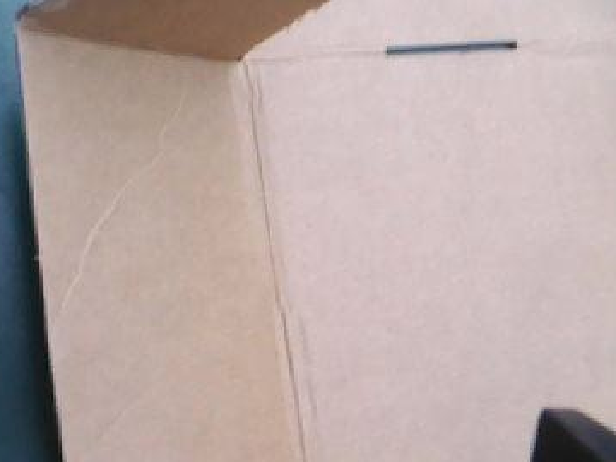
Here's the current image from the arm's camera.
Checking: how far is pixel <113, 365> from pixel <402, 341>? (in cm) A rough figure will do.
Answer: Just about 12 cm.
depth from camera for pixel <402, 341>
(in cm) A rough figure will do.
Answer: The camera is 33 cm from pixel <402, 341>.
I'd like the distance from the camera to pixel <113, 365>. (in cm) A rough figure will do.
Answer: 25 cm from the camera.
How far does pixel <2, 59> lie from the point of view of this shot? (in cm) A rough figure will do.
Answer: It's about 28 cm away.
